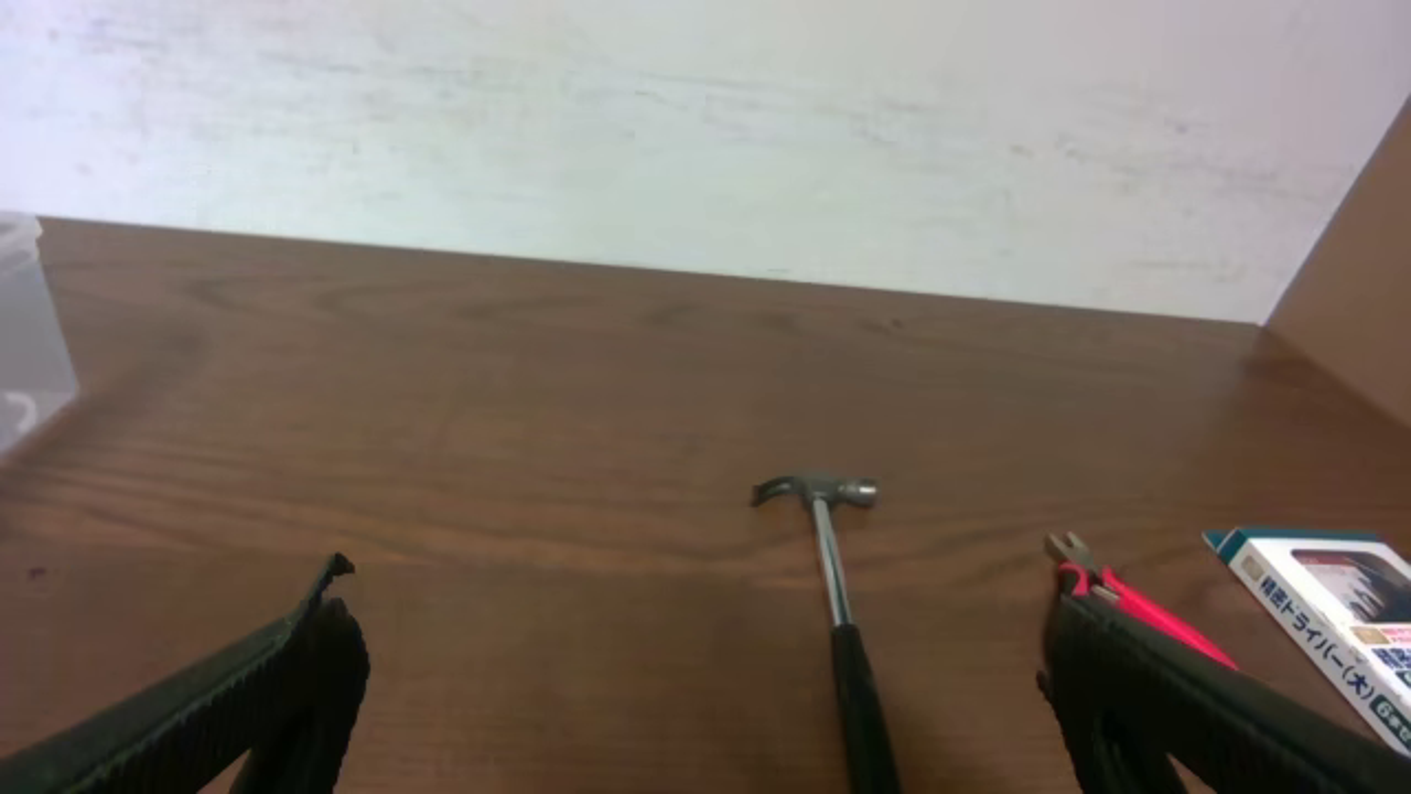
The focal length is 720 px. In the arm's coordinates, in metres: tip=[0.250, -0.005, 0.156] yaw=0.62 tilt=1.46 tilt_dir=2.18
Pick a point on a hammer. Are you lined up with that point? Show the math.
Hammer: at (838, 596)
Going straight down, the gripper lands: below the image
Error right in the image: about 0.075 m
Error up in the image: about 0.165 m
Image right, in the arm's axes = (cos(yaw), sin(yaw)) = (cos(0.62), sin(0.62)) = (0.814, 0.581)
Image up, in the arm's axes = (-sin(yaw), cos(yaw)) = (-0.581, 0.814)
Move = error right * image right + error up * image up = 0.075 * (0.814, 0.581) + 0.165 * (-0.581, 0.814) = (-0.035, 0.178) m
New position = tip + move = (0.250, -0.005) + (-0.035, 0.178) = (0.215, 0.173) m
Distance to move = sqrt((-0.035)^2 + 0.178^2) = 0.181 m
Lined up (within 0.02 m)? 0.181 >= 0.02, so no
